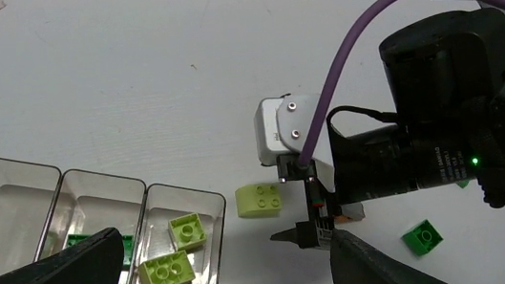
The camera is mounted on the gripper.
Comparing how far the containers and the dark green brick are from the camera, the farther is the dark green brick.
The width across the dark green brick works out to 4.0 cm.
